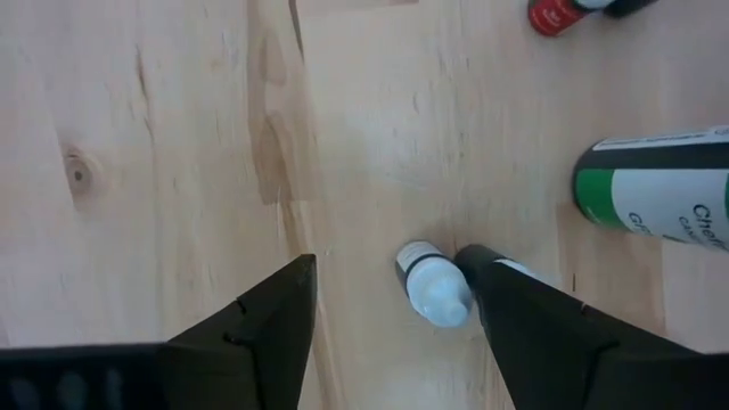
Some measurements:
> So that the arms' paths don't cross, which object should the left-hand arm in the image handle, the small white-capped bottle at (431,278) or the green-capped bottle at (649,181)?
The small white-capped bottle
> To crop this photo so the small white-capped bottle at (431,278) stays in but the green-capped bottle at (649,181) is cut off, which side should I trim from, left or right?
Right
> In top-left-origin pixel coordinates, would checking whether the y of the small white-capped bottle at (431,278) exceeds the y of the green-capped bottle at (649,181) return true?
Yes
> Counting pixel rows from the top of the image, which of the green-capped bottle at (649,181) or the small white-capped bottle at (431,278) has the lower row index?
The green-capped bottle
